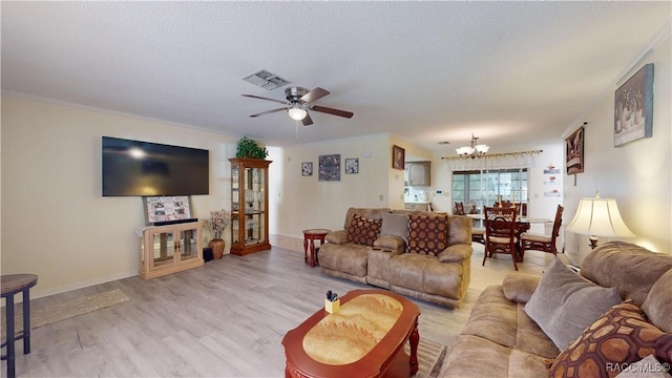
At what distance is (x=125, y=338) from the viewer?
88.0 inches

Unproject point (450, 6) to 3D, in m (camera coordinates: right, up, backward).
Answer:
(0.68, 1.08, -1.54)

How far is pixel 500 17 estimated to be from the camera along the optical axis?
64.3 inches

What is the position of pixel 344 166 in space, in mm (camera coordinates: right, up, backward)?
(193, 488, -5645)

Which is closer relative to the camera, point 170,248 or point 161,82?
point 161,82

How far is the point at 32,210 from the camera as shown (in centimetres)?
304

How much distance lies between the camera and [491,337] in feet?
4.77

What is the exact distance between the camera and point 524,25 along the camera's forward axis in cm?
172

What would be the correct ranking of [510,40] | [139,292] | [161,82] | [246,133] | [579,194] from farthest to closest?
[246,133]
[579,194]
[139,292]
[161,82]
[510,40]

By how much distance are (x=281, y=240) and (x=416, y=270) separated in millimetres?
3956

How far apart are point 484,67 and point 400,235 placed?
215 centimetres

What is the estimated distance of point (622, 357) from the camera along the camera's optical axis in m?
0.89

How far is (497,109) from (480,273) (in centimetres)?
237

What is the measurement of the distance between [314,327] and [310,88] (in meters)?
2.22

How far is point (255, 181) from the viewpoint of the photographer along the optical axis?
5.45 meters

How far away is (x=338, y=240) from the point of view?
3824 millimetres

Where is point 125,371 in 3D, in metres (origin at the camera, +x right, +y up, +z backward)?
(-1.50, -1.30, -1.86)

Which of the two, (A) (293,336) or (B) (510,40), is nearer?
(A) (293,336)

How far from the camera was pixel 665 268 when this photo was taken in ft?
4.07

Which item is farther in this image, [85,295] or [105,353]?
[85,295]

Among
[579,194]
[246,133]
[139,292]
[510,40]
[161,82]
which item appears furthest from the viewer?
[246,133]

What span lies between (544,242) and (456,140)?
8.60ft

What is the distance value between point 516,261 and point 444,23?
13.1 ft
